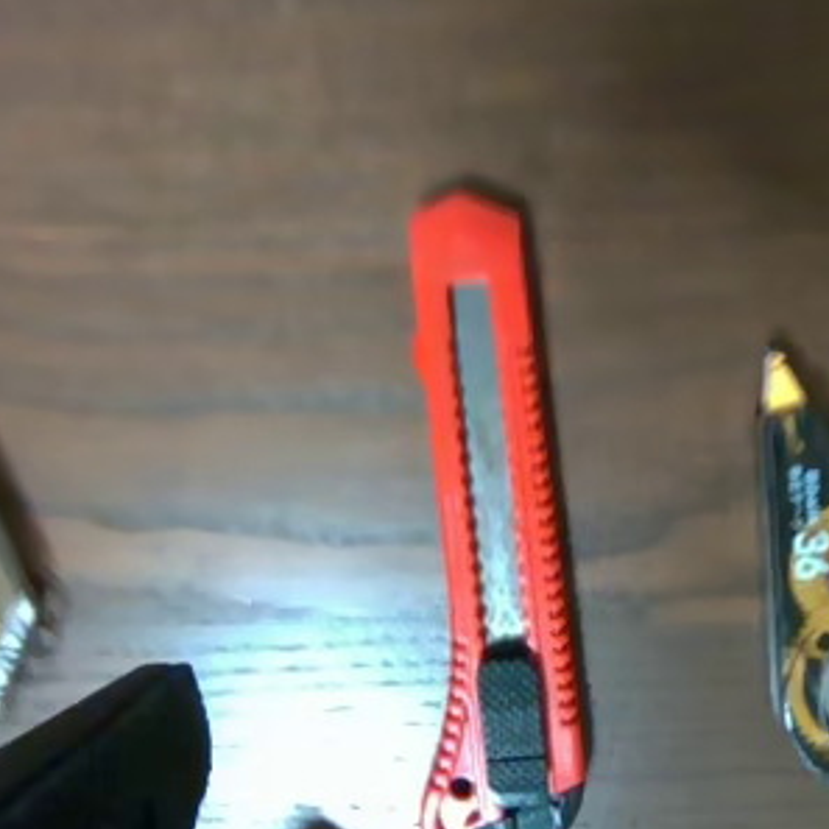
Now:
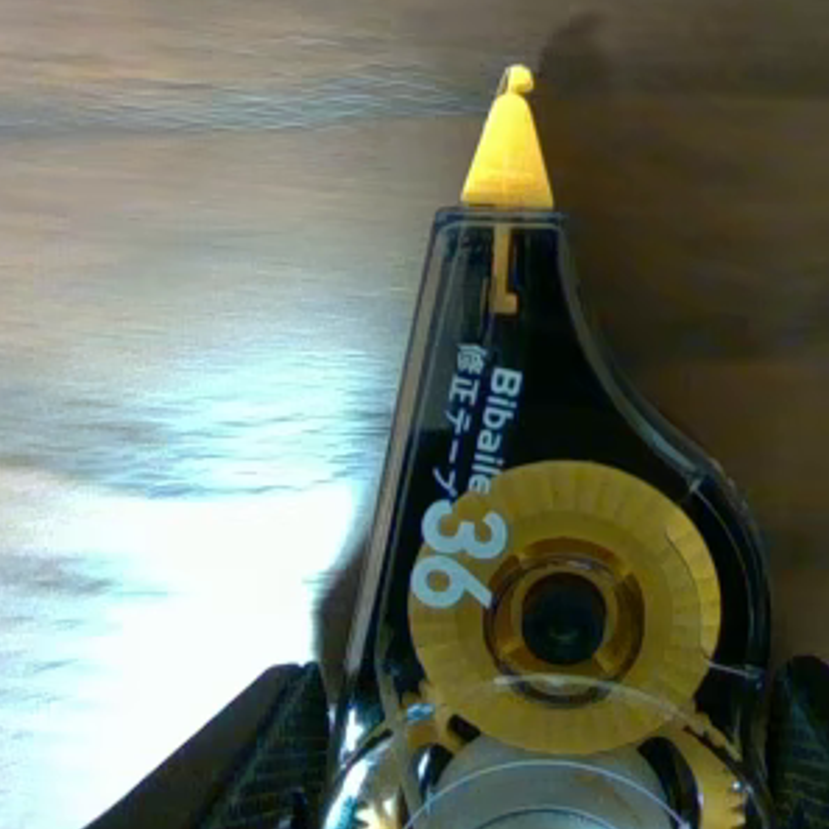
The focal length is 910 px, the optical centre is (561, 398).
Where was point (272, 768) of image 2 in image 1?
on the gripper
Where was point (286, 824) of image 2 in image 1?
on the gripper
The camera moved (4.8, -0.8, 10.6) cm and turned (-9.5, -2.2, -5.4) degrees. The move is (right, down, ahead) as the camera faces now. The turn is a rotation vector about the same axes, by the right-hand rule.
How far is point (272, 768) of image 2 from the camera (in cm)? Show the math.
Match in image 1: it moves with the camera, so can't triangulate
Depth by eye ≈ 7.3 cm
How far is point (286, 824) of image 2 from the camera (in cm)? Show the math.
Match in image 1: it moves with the camera, so can't triangulate
Depth by eye ≈ 7.3 cm
